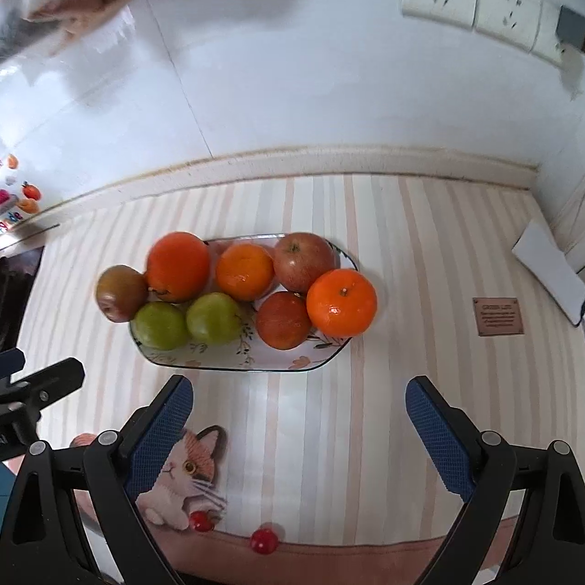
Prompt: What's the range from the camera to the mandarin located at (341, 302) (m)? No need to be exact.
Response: 0.23

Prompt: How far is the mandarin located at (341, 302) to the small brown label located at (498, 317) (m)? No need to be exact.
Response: 0.21

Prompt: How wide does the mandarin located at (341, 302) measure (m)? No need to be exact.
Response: 0.06

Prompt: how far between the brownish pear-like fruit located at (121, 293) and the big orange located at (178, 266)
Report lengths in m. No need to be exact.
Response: 0.07

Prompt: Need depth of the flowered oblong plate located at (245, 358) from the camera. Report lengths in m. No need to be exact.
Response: 0.28

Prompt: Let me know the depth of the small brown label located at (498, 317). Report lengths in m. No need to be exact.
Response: 0.28

